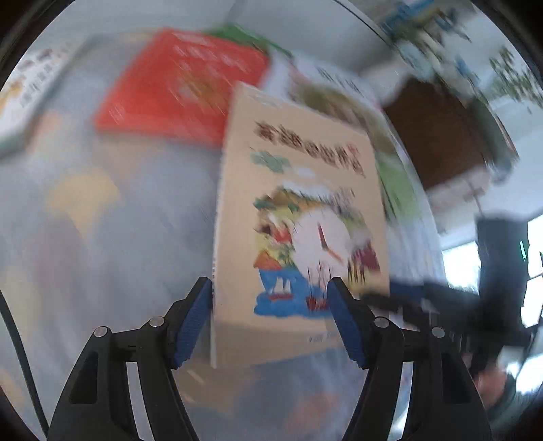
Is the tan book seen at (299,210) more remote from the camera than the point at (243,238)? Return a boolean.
true
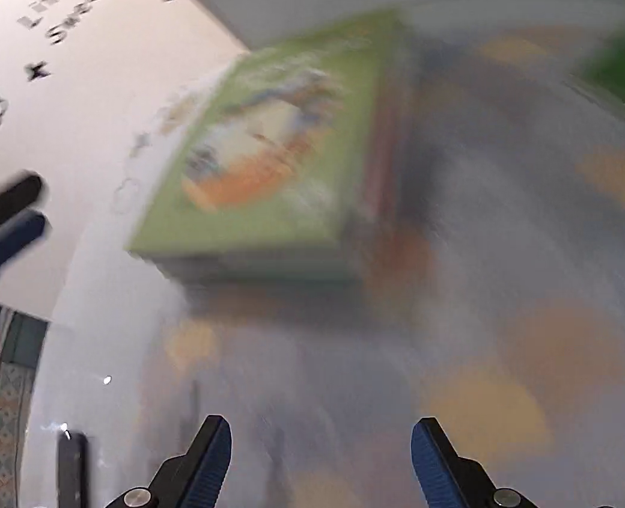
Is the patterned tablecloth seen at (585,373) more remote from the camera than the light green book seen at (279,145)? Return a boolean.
false
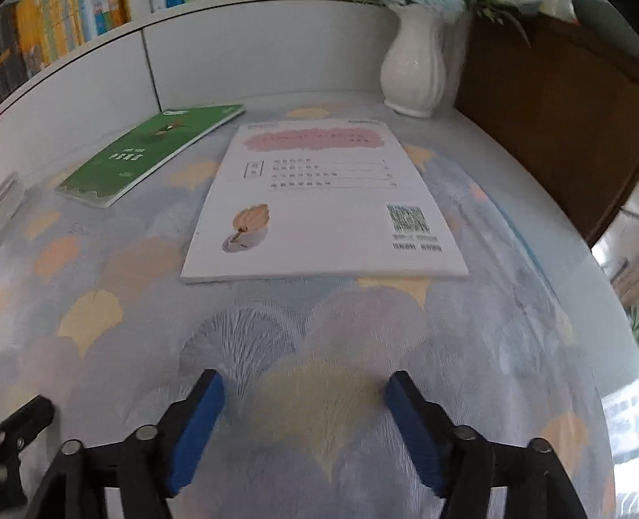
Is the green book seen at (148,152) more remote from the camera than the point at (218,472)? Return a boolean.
true
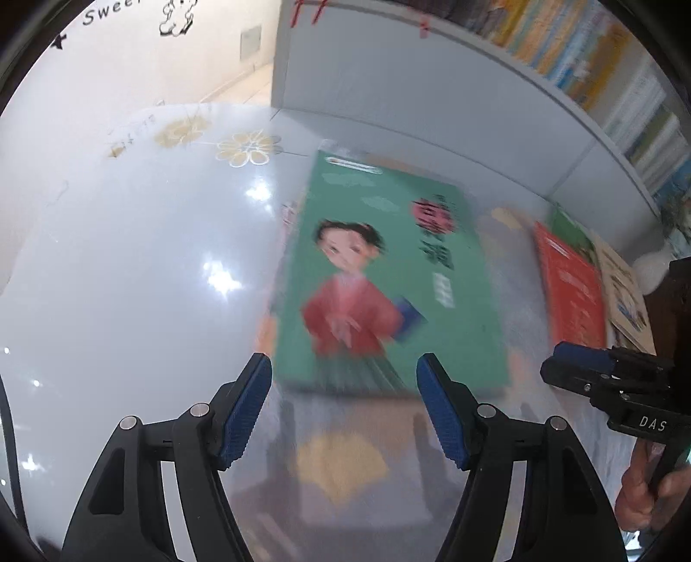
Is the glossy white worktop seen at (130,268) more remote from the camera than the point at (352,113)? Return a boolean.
false
